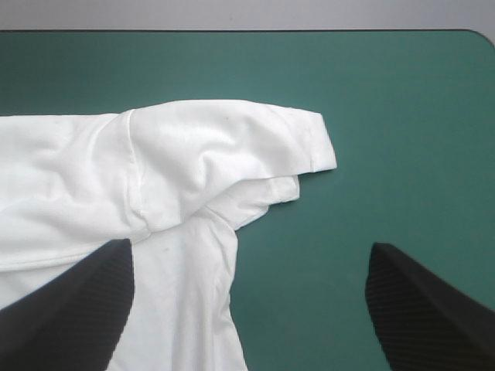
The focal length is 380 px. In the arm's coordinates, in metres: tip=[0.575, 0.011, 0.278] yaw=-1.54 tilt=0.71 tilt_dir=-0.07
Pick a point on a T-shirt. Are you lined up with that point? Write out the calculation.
T-shirt: at (168, 177)
Spot straight below the gripper: (224, 287)
Gap right in the image ~ -0.049 m
Gap up in the image ~ 0.084 m
Image right, in the arm's axes = (cos(yaw), sin(yaw)) = (cos(-1.54), sin(-1.54)) = (0.031, -1.000)
Image up, in the arm's axes = (-sin(yaw), cos(yaw)) = (1.000, 0.031)
Move = gap right * image right + gap up * image up = -0.049 * (0.031, -1.000) + 0.084 * (1.000, 0.031) = (0.082, 0.052) m
Target = tip + move = (0.575, 0.011) + (0.082, 0.052) = (0.657, 0.063) m
Distance to move = sqrt(0.082**2 + 0.052**2) = 0.097 m
Lined up (within 0.02 m)? 0.097 >= 0.02, so no
